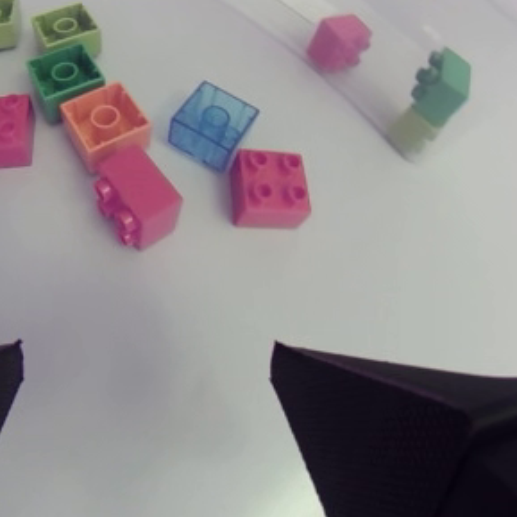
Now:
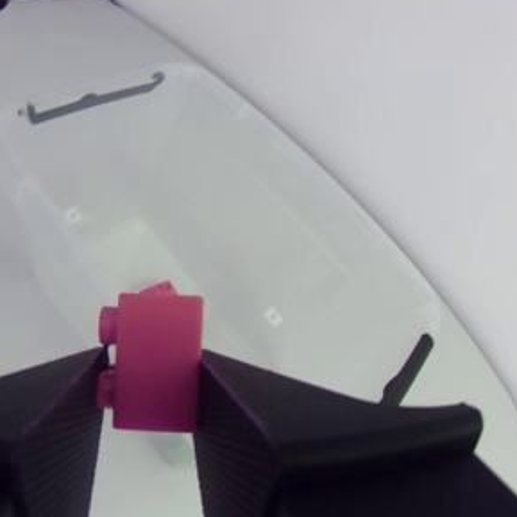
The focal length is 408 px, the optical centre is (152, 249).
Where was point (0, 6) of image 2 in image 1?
out of view
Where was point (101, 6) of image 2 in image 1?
out of view
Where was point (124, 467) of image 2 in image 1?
[350, 153]
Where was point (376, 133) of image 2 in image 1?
out of view
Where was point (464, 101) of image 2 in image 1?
out of view
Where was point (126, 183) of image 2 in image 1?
out of view
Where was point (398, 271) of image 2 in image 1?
out of view
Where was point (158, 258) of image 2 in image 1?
out of view
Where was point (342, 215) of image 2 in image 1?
out of view
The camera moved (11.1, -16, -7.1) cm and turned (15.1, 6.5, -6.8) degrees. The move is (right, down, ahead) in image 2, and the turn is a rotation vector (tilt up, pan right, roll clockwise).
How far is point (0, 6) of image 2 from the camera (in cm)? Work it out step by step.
In image 1: out of view, so can't triangulate
Estimated depth: about 20.3 cm
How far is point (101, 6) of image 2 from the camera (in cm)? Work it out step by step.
In image 1: out of view, so can't triangulate
Estimated depth: about 74.8 cm
